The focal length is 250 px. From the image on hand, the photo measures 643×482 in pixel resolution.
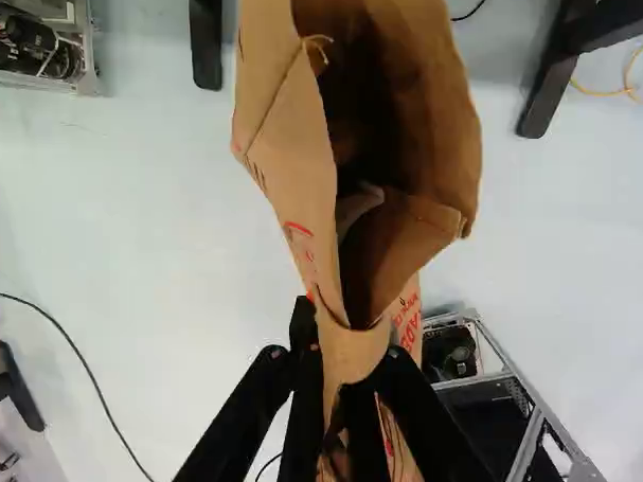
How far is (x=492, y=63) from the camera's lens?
62.5 centimetres

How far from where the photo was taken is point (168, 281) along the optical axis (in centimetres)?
94.6

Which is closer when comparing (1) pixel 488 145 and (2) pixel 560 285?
(1) pixel 488 145

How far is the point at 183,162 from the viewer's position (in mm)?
796

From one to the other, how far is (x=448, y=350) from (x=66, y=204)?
4.465 ft

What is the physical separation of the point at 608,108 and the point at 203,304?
140.0 cm

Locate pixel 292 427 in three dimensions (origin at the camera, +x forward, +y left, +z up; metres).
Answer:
(0.090, 0.010, -0.068)

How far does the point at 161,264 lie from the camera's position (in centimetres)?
92.5

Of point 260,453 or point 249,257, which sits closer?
point 249,257

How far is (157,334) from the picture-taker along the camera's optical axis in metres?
1.032

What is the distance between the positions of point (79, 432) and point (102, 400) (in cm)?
36.3

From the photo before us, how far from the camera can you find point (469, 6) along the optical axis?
1.945 ft

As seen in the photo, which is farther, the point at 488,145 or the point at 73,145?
the point at 73,145

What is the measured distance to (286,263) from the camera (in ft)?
2.867

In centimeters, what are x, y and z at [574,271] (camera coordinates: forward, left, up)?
(77.7, -83.5, -10.2)

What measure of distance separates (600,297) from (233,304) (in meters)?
1.293

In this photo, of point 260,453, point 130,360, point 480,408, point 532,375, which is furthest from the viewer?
point 260,453

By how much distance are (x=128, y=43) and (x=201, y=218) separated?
1.667 ft

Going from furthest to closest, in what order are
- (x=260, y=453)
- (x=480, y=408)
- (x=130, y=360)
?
(x=260, y=453) → (x=130, y=360) → (x=480, y=408)

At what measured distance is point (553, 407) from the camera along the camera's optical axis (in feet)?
3.137

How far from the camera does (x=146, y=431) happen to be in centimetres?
124.5

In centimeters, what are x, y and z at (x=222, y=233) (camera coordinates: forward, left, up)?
(86.1, 32.9, 2.4)

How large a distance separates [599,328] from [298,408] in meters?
1.276
